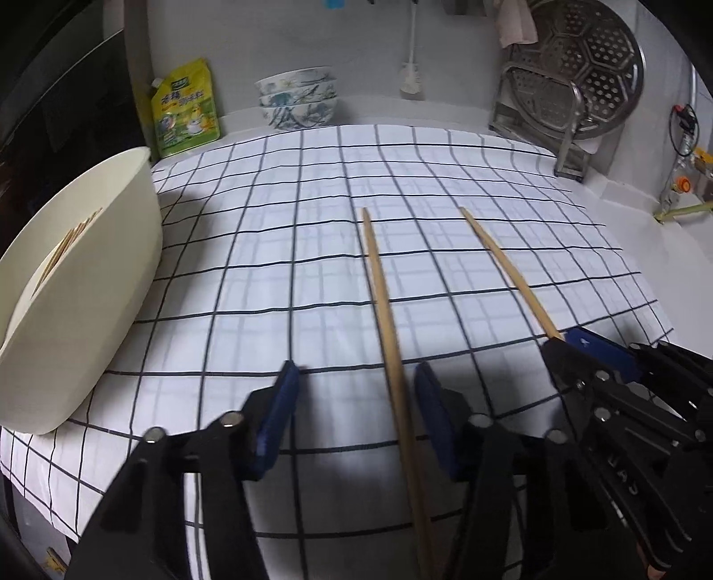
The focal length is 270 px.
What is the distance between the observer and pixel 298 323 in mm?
146

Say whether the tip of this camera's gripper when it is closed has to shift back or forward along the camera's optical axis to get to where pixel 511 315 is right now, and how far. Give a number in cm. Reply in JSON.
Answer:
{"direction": "forward", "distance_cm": 2.0}

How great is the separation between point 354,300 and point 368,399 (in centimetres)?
5.9

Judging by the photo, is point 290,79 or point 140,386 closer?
point 140,386

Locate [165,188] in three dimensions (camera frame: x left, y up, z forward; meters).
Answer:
(0.242, 0.141, 0.264)

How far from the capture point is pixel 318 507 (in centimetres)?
8.7

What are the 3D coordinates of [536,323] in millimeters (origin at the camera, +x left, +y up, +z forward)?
(-115, -15, 146)

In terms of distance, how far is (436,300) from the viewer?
157mm

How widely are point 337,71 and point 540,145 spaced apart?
1.240 feet

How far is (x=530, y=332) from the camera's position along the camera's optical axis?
0.142 meters

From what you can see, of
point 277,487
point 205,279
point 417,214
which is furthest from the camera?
point 417,214

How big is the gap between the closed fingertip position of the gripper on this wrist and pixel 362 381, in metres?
0.007

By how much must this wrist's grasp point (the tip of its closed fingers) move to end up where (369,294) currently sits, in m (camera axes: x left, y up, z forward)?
(-0.008, 0.037, 0.028)

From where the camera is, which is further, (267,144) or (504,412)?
(267,144)

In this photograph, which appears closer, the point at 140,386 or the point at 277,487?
the point at 277,487

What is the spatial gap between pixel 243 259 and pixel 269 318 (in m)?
0.057

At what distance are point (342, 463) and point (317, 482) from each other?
0.014 meters

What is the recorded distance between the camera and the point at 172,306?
0.151 metres

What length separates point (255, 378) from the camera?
0.408 feet

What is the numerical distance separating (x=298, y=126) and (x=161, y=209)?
0.216 meters

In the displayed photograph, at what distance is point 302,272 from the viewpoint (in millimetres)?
170

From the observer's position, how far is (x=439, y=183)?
253 millimetres

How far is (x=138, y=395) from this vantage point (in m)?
0.111

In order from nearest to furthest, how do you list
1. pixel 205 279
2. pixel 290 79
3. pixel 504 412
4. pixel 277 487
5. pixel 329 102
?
pixel 277 487, pixel 504 412, pixel 205 279, pixel 290 79, pixel 329 102

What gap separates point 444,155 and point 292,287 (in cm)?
26.7

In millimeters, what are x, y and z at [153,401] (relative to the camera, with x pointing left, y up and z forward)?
(110, -55, 110)

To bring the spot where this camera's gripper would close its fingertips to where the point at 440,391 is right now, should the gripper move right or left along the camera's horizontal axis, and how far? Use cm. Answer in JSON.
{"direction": "right", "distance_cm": 3.1}
